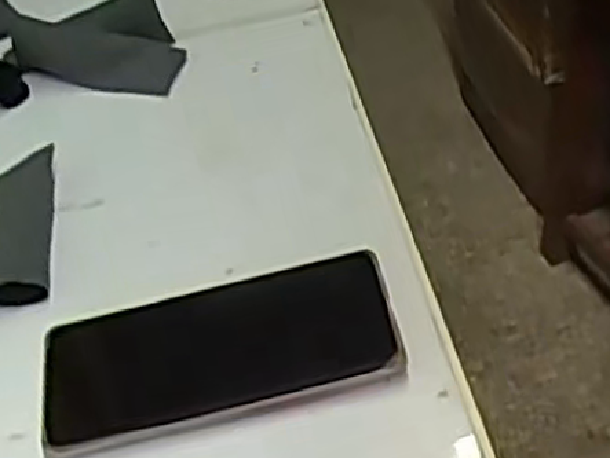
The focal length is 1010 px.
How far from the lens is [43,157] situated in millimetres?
595

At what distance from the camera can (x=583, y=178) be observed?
4.875 ft

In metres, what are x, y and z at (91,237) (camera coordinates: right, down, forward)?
(-0.112, 0.004, 0.548)

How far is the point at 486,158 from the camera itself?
162.1 centimetres

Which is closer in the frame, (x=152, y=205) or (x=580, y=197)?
(x=152, y=205)

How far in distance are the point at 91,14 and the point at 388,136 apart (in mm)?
1166

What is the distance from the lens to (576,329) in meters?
1.402

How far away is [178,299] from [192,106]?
6.60 inches

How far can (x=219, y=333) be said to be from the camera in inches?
19.55

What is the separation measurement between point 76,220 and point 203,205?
71 millimetres

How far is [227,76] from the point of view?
646 millimetres

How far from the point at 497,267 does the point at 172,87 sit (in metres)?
0.940

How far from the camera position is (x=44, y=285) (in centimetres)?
52.6

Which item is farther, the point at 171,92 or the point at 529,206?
the point at 529,206

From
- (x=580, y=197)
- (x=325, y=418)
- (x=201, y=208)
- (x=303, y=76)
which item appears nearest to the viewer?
(x=325, y=418)

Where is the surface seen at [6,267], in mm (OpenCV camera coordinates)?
(-151, 19, 529)

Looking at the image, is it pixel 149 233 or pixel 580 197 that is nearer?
pixel 149 233

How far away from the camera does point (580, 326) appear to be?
4.609 ft

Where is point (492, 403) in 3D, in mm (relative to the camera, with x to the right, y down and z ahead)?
(251, 234, 1340)

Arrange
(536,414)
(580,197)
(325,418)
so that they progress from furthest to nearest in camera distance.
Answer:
(580,197) > (536,414) > (325,418)

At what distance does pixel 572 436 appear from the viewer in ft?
4.225

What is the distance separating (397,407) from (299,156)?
0.639 feet

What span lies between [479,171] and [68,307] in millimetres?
1175
